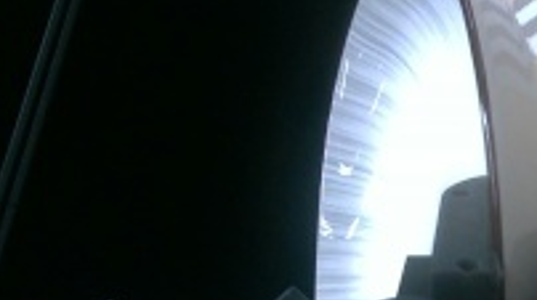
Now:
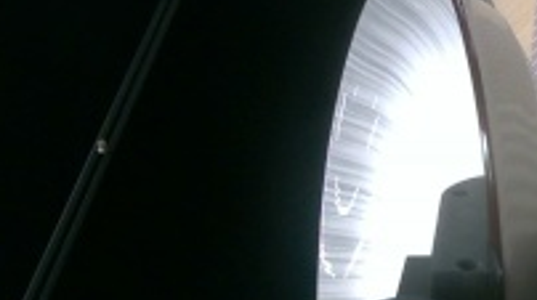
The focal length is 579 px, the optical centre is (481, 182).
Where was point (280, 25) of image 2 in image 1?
out of view
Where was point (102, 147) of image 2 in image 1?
out of view
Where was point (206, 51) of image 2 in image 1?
out of view
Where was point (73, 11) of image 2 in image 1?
out of view
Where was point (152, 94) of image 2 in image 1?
out of view
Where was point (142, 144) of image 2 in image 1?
out of view
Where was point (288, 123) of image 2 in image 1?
out of view
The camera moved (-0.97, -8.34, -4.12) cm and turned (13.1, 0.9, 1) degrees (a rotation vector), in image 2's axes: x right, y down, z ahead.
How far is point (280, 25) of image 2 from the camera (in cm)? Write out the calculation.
In image 1: out of view, so can't triangulate
Depth ≈ 144.2 cm
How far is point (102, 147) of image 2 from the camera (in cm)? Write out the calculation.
In image 1: out of view, so can't triangulate
Depth ≈ 122.4 cm
